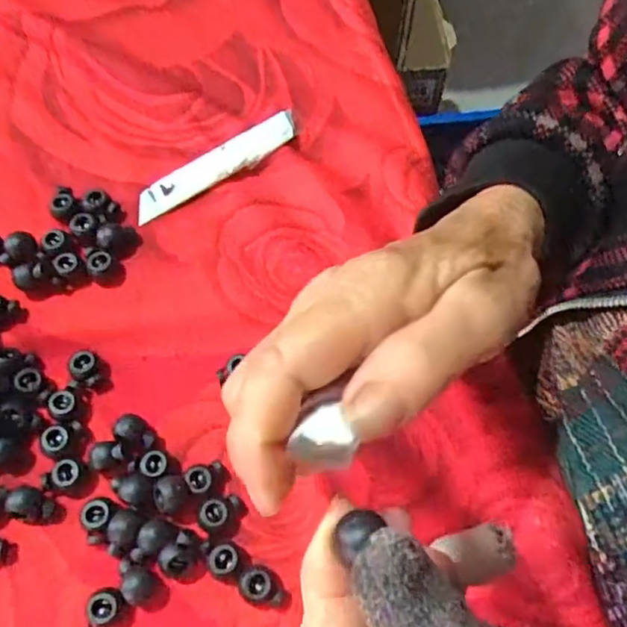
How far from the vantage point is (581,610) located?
9.66 inches

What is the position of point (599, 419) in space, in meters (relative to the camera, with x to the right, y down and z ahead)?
(0.117, 0.043, 0.241)

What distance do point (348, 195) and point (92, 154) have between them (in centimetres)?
14.8

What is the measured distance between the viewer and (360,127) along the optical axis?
35.1 centimetres

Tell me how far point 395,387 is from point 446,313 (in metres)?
0.026

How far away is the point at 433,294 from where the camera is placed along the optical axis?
0.569 feet

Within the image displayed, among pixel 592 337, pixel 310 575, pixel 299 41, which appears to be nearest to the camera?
pixel 310 575

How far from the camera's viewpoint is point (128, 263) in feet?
1.010

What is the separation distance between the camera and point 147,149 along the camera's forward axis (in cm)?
34.0

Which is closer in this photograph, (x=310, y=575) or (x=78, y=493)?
(x=310, y=575)

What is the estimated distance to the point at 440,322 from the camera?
16.5cm

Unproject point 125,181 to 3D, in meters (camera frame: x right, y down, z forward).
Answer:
(-0.105, -0.074, 0.331)

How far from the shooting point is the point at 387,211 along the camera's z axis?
1.073 ft

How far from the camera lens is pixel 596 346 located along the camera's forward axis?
0.751 feet

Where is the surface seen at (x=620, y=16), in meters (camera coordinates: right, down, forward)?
(0.139, -0.134, 0.267)

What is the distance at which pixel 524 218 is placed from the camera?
0.219 m

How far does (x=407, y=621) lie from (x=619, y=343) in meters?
0.130

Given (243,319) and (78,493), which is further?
(243,319)

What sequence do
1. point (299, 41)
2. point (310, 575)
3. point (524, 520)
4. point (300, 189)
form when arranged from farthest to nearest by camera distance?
point (299, 41), point (300, 189), point (524, 520), point (310, 575)

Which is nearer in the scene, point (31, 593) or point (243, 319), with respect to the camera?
point (31, 593)

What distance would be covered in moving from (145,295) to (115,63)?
153mm

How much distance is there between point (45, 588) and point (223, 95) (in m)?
0.274

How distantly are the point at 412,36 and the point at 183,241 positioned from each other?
77.0cm
